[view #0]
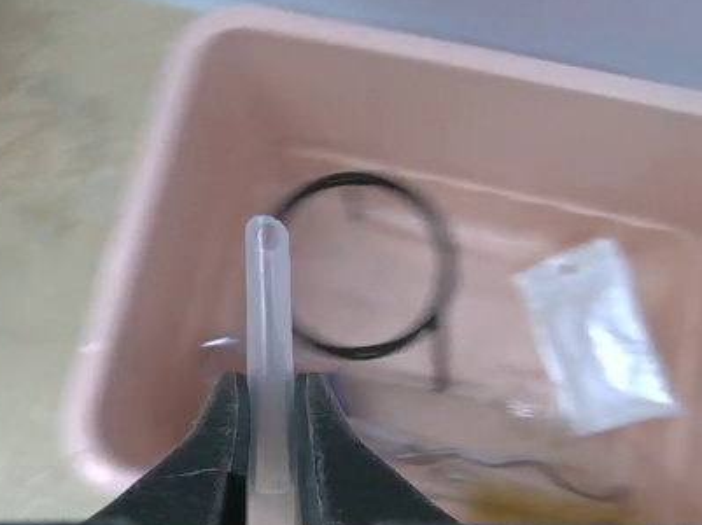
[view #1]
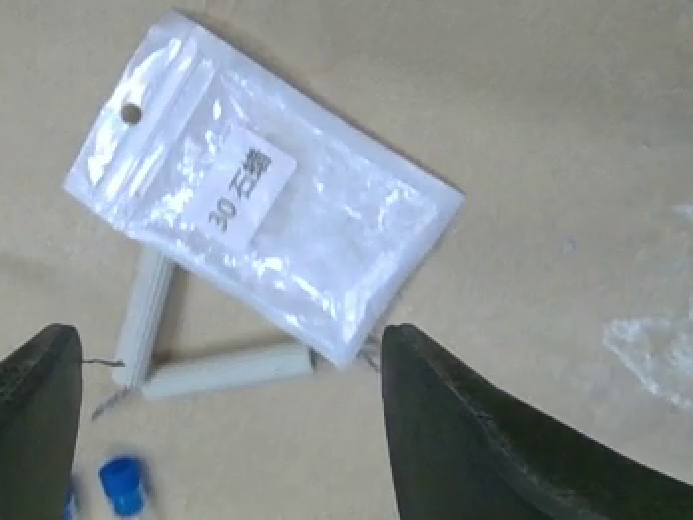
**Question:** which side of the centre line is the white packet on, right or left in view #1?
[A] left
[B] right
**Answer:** [A]

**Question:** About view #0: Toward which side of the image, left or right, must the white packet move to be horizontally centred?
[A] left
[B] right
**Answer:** [A]

